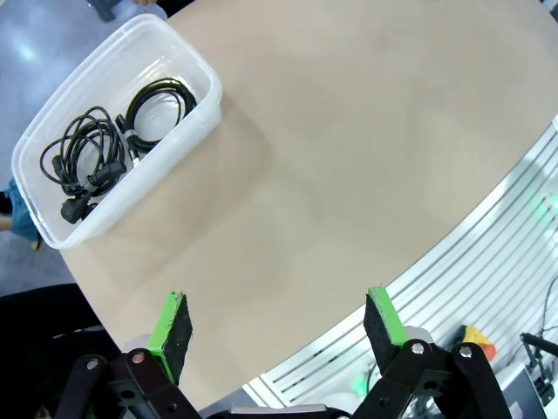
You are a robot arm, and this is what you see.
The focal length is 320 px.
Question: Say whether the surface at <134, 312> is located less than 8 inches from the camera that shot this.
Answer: no

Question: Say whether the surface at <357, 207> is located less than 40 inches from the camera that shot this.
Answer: yes

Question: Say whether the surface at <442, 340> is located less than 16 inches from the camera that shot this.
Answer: no

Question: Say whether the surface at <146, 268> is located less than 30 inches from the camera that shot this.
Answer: yes

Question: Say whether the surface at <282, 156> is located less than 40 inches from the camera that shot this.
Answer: yes

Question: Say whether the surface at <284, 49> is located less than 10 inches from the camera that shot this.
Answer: no

